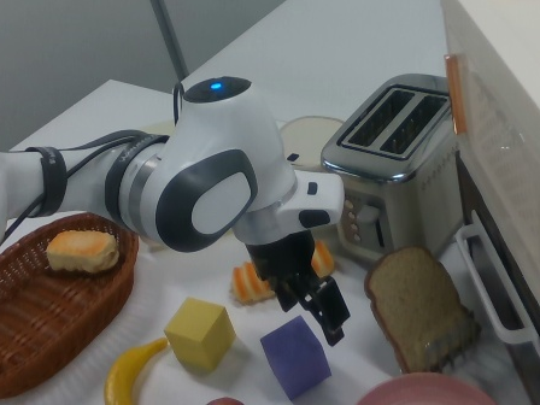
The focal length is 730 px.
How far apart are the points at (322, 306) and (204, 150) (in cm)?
23.9
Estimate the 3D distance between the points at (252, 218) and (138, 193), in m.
0.131
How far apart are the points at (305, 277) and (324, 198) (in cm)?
10.8
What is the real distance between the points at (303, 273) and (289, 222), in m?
0.081
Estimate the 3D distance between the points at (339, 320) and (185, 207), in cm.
25.8
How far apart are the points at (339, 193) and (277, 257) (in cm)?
9.8
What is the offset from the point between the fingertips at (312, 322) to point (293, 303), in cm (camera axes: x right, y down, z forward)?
-2.4, -1.5, 3.4
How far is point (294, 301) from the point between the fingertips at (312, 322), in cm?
4.4
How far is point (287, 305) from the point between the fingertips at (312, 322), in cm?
4.4
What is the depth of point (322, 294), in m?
0.796
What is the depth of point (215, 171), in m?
0.683
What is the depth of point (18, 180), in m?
0.659
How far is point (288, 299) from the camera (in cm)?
92.5
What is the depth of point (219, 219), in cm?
68.9
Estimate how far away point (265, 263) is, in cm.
80.2
